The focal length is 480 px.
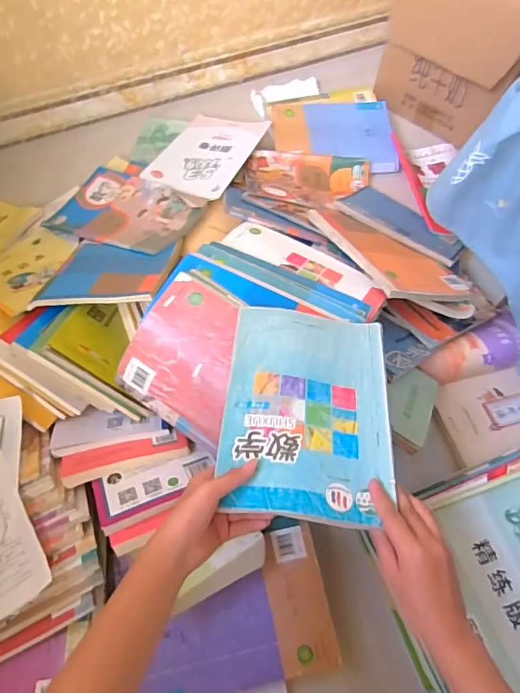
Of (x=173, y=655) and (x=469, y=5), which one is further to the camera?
(x=469, y=5)

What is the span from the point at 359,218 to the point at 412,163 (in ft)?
0.902

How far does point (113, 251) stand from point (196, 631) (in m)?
0.588

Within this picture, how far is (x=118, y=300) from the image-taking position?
2.328ft

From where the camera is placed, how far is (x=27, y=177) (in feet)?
3.605

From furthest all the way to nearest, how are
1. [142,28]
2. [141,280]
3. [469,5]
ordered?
[142,28] → [469,5] → [141,280]

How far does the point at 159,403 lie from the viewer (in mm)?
639

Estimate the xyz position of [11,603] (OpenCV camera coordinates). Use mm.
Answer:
(-286, 295, 557)

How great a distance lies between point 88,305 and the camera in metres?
0.704

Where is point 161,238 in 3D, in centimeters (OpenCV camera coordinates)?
(-17.6, -19.2, 86.3)

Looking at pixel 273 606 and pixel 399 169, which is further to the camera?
pixel 399 169

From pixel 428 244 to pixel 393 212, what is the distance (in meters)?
0.101

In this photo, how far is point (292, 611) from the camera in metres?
0.610

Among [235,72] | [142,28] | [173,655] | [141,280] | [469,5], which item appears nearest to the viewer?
[173,655]

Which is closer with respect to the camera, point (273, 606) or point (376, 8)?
point (273, 606)

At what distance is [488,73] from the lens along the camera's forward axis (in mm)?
925

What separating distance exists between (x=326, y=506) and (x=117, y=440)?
0.312m

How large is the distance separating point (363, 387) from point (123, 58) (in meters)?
0.905

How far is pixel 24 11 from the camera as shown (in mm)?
919

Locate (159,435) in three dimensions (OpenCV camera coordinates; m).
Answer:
(-0.135, 0.120, 0.650)

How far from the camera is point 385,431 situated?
1.720ft

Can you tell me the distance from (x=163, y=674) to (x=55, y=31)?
3.715ft

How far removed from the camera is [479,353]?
2.570 ft
